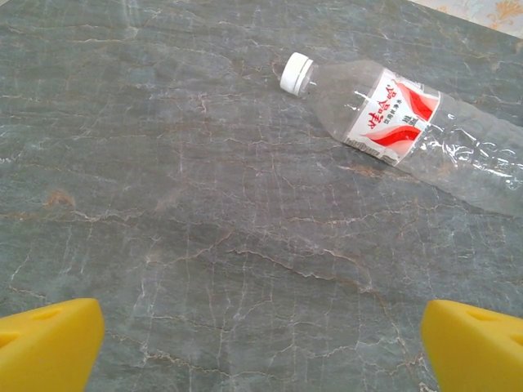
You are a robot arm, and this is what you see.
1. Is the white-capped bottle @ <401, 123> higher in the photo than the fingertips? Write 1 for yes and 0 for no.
1
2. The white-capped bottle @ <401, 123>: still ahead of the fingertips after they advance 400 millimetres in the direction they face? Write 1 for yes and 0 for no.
0
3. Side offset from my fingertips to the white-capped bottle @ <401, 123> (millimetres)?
103 right
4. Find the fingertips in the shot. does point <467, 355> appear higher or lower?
lower
